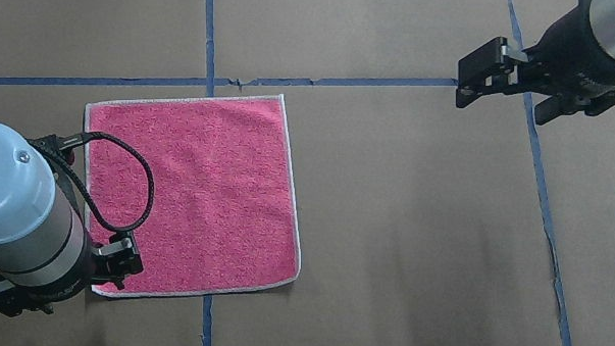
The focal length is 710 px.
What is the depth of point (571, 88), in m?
0.61
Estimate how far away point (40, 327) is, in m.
0.79
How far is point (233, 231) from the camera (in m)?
0.83
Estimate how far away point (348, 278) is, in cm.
81.2
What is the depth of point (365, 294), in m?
0.81
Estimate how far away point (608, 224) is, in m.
0.83
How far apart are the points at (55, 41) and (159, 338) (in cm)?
40.0
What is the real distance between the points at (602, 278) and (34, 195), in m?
0.67
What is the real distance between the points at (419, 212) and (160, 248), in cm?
30.6
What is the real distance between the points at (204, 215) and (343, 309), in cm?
18.9
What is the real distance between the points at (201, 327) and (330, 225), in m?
0.19
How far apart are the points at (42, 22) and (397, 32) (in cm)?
46.2
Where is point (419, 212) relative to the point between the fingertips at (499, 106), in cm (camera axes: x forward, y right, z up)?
10.4, -5.4, -11.6
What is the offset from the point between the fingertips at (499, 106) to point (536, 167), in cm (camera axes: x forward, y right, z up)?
12.3, 9.3, -6.3
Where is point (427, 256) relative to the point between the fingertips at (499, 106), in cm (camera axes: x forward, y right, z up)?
8.6, -4.9, -16.5
